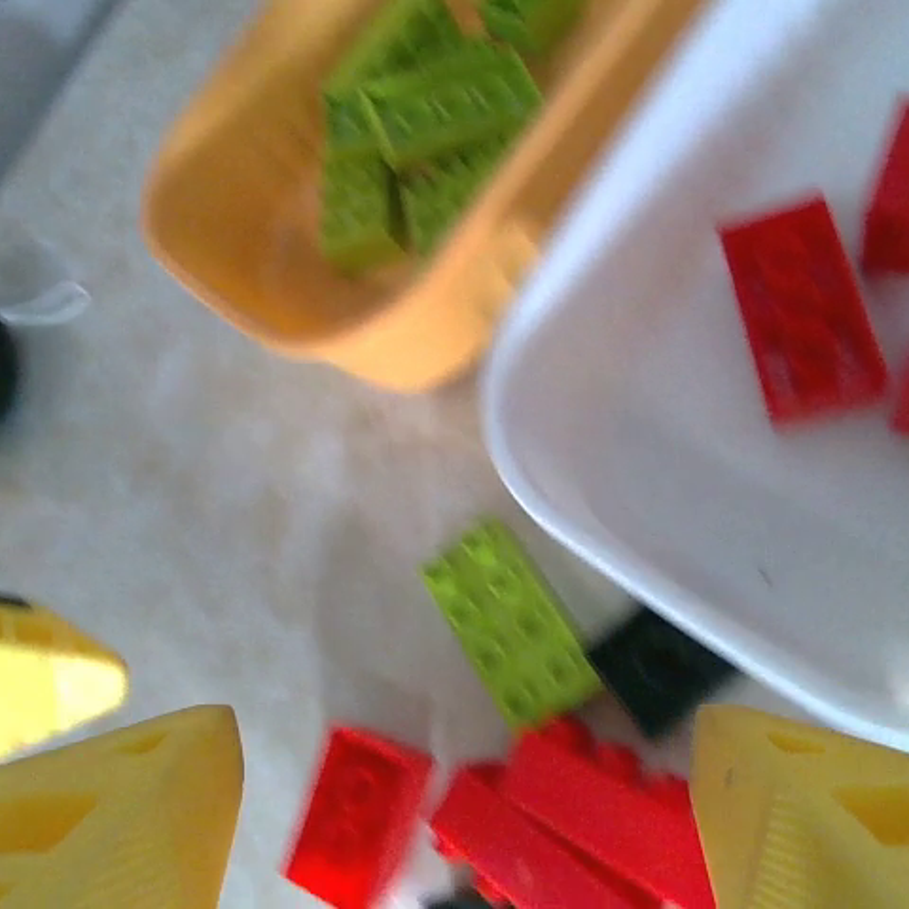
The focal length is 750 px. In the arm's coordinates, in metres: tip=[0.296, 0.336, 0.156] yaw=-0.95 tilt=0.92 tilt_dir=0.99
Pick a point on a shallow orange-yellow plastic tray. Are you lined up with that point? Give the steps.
Shallow orange-yellow plastic tray: at (231, 188)
Spot straight below the gripper: (663, 753)
Error right in the image ≈ -0.160 m
Error up in the image ≈ 0.232 m
Image right, in the arm's axes = (cos(yaw), sin(yaw)) = (cos(-0.95), sin(-0.95)) = (0.582, -0.813)
Image up, in the arm's axes = (-sin(yaw), cos(yaw)) = (0.813, 0.582)
Move = error right × image right + error up × image up = -0.160 × (0.582, -0.813) + 0.232 × (0.813, 0.582) = (0.095, 0.265) m
Goal = tip + move = (0.296, 0.336) + (0.095, 0.265) = (0.391, 0.601) m
Distance to move = √(0.095² + 0.265²) = 0.282 m
Lined up (within 0.02 m)? 0.282 ≥ 0.02, so no
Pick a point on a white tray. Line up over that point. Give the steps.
White tray: at (872, 569)
Spot straight below the gripper: (663, 753)
Error right in the image ≈ 0.058 m
Error up in the image ≈ 0.047 m
Image right, in the arm's axes = (cos(yaw), sin(yaw)) = (cos(-0.95), sin(-0.95)) = (0.582, -0.813)
Image up, in the arm's axes = (-sin(yaw), cos(yaw)) = (0.813, 0.582)
Move = error right × image right + error up × image up = 0.058 × (0.582, -0.813) + 0.047 × (0.813, 0.582) = (0.072, -0.020) m
Goal = tip + move = (0.296, 0.336) + (0.072, -0.020) = (0.368, 0.316) m
Distance to move = √(0.072² + (-0.020)²) = 0.075 m
Lined up to begin with (within 0.02 m)? 0.075 ≥ 0.02, so no
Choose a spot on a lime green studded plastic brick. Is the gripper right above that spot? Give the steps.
Lime green studded plastic brick: at (510, 625)
Spot straight below the gripper: (663, 753)
Error right in the image ≈ -0.043 m
Error up in the image ≈ 0.037 m
Image right, in the arm's axes = (cos(yaw), sin(yaw)) = (cos(-0.95), sin(-0.95)) = (0.582, -0.813)
Image up, in the arm's axes = (-sin(yaw), cos(yaw)) = (0.813, 0.582)
Move = error right × image right + error up × image up = -0.043 × (0.582, -0.813) + 0.037 × (0.813, 0.582) = (0.005, 0.056) m
Goal = tip + move = (0.296, 0.336) + (0.005, 0.056) = (0.301, 0.392) m
Distance to move = √(0.005² + 0.056²) = 0.056 m
Lined up (within 0.02 m)? 0.056 ≥ 0.02, so no
